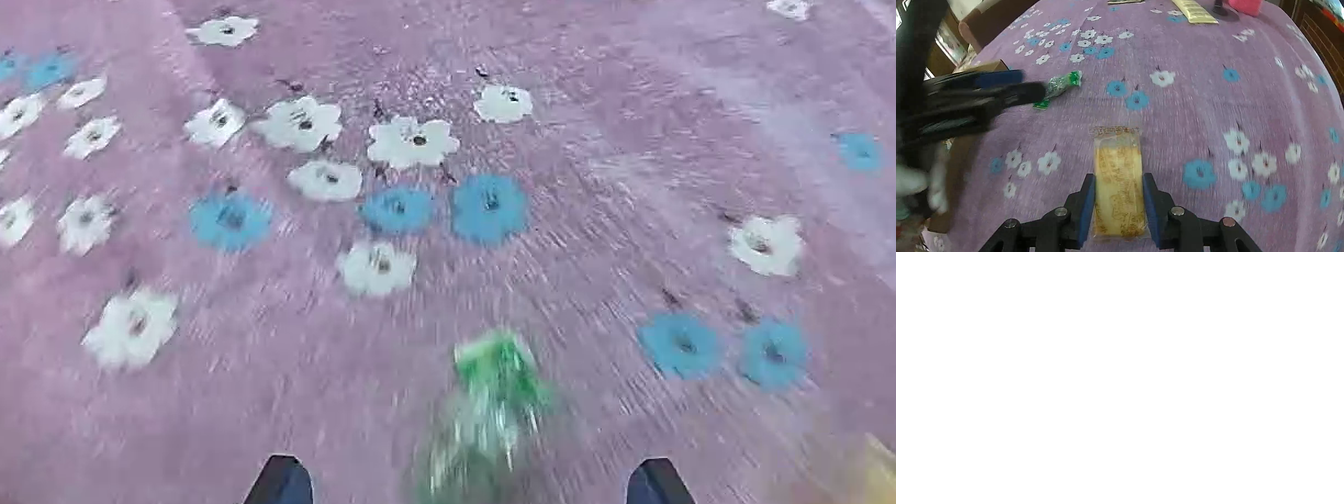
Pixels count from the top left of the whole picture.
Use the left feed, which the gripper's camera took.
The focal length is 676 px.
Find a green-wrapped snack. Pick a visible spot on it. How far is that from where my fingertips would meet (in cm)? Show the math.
Where the fingertips would meet: pixel (467, 468), depth ≈ 13.1 cm
Green-wrapped snack: pixel (471, 459), depth ≈ 15.6 cm
Forward = object depth - fingertip depth = 15.6 - 13.1 = 2.5 cm
Right of the fingertips ≈ 0.1 cm
Down from the fingertips ≈ 0.5 cm
Straight-line distance = √(forward² + right² + down²) = √(2.5² + 0.1² + 0.5²) = 2.6 cm
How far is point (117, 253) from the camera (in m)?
0.176
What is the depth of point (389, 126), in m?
0.209
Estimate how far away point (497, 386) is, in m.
0.162
